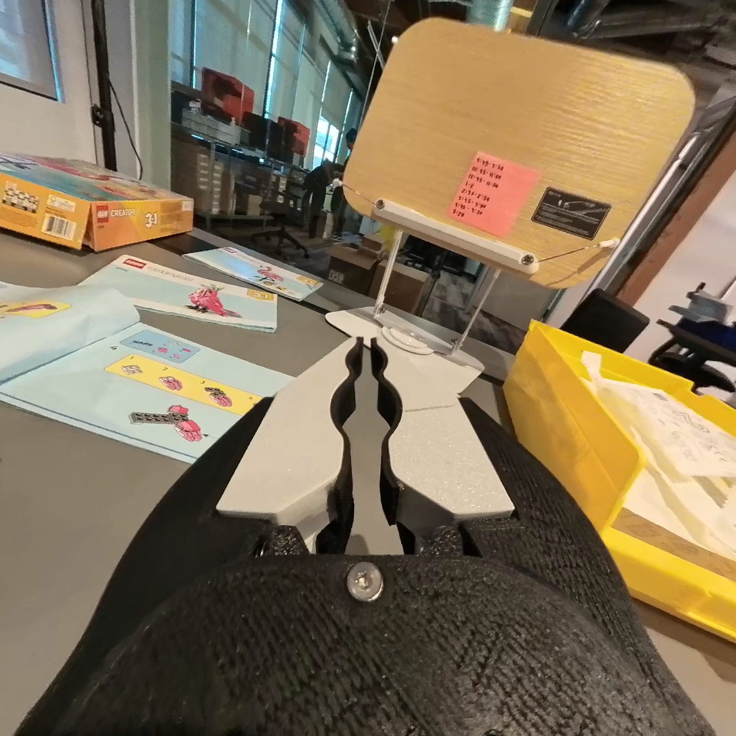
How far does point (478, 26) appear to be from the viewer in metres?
0.357

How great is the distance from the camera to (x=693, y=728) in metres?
0.040

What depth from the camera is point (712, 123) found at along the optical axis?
9.719 feet

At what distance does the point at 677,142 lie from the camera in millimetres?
316

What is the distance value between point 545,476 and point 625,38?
4502 mm

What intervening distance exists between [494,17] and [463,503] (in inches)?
197.12

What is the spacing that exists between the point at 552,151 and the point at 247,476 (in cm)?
45.2

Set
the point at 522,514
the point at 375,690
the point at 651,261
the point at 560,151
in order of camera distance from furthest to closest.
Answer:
the point at 651,261 → the point at 560,151 → the point at 522,514 → the point at 375,690

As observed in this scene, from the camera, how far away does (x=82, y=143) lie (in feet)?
8.545

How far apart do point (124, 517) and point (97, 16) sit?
102.5 cm

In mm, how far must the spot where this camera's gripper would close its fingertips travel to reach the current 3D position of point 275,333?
243

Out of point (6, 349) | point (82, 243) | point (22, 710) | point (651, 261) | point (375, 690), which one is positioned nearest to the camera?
point (375, 690)

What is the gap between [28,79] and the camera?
7.320ft

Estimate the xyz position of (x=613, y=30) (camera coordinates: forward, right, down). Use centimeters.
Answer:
(238.7, 189.8, -261.2)

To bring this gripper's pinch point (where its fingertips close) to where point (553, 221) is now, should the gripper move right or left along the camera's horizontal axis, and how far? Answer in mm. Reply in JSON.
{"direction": "right", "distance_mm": 212}

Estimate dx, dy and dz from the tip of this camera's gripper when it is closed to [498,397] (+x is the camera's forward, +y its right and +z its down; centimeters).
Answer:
(26.3, 17.6, 5.3)

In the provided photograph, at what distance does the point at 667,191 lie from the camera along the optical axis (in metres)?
3.453

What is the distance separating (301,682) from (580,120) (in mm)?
493

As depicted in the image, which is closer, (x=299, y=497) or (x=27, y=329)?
(x=299, y=497)

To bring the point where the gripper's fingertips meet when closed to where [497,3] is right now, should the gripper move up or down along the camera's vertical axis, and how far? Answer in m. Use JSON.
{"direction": "up", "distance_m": 3.539}

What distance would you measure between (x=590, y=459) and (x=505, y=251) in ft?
0.794

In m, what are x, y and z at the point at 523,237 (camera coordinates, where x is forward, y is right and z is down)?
(0.363, 0.183, -0.154)

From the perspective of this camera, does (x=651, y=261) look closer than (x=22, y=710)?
No

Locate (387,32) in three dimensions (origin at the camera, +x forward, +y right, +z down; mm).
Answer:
(4461, 285, -4848)

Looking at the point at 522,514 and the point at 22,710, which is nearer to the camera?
the point at 522,514

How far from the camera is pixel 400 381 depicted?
10.3 centimetres

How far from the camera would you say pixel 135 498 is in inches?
6.49
